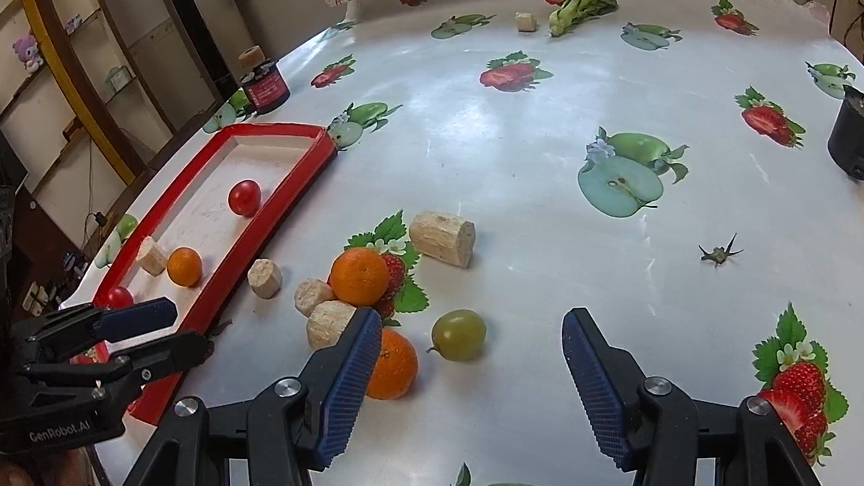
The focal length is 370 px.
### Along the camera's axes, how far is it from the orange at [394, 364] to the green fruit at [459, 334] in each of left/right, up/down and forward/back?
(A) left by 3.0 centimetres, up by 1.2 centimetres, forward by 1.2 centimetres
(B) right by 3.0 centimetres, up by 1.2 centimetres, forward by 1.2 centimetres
(B)

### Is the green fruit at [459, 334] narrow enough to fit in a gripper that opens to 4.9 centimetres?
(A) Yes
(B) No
(A)

